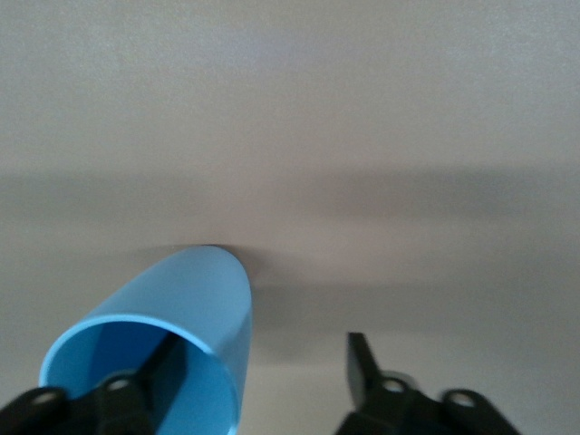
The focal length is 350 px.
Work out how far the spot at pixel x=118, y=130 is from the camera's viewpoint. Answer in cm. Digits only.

20.9

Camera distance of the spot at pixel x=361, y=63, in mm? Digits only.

195

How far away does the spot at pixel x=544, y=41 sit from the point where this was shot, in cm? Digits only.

19.0

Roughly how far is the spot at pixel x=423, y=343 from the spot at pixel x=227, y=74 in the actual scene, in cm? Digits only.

22.0

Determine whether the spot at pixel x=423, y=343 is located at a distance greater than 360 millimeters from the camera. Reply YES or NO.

NO.

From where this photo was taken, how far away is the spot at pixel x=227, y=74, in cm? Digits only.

19.9

